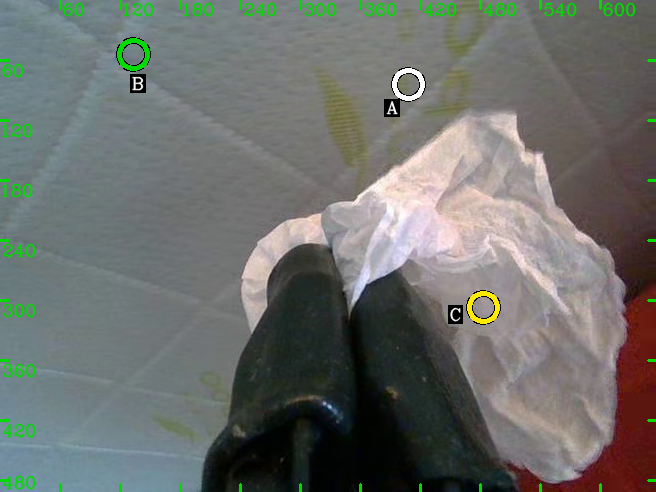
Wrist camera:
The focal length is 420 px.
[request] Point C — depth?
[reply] 9.8 cm.
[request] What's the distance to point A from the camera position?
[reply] 15.5 cm.
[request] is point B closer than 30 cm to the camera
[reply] Yes.
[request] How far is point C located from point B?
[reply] 13.2 cm.
